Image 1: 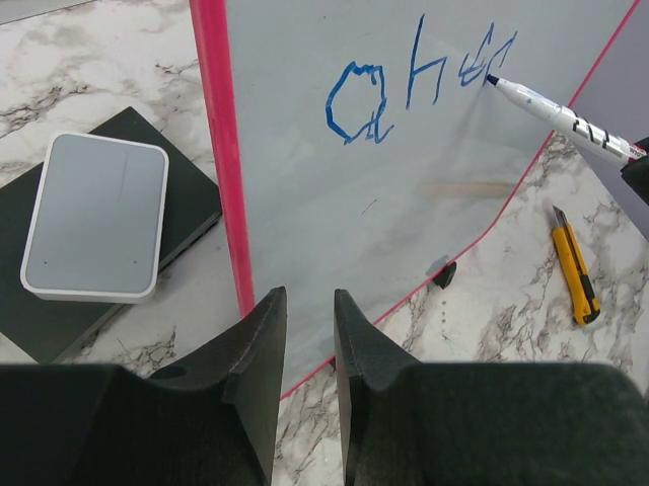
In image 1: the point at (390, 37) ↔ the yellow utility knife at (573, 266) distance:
18.8 inches.
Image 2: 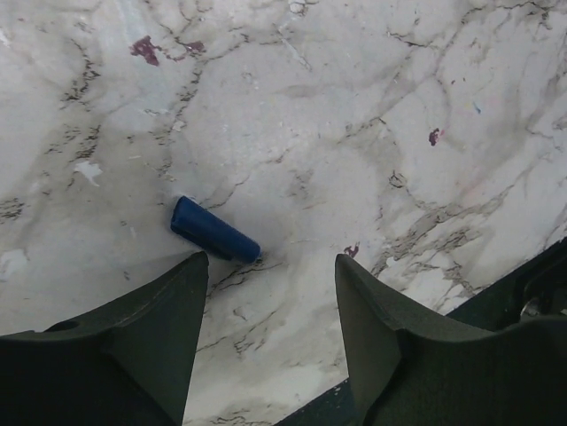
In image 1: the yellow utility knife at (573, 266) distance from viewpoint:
19.2 inches.
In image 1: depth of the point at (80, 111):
12.6 inches.
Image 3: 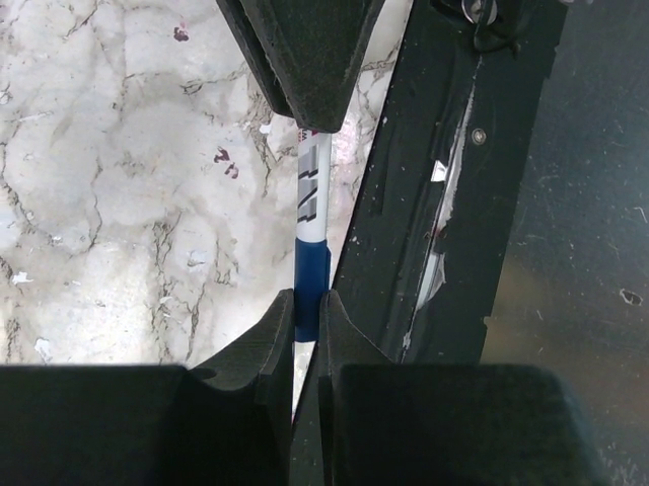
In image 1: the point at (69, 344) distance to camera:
9.3 inches.
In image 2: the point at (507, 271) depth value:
11.1 inches.
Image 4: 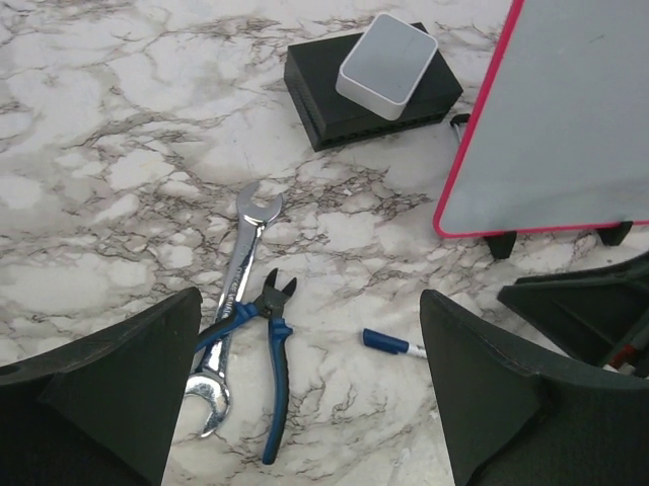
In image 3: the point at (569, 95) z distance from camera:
12.7 inches.
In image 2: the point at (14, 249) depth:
4.7 inches.
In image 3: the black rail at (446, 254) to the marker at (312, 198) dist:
7.5 inches.
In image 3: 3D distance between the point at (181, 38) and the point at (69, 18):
2.4 inches.
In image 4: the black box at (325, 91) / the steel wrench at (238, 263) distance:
7.2 inches.
